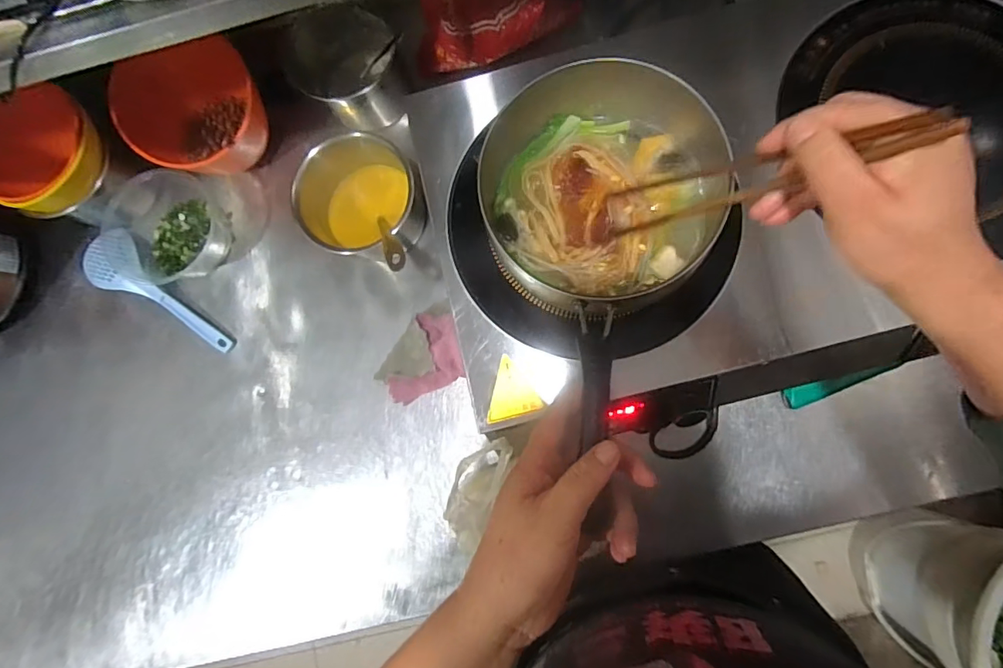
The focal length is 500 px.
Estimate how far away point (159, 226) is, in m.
0.61
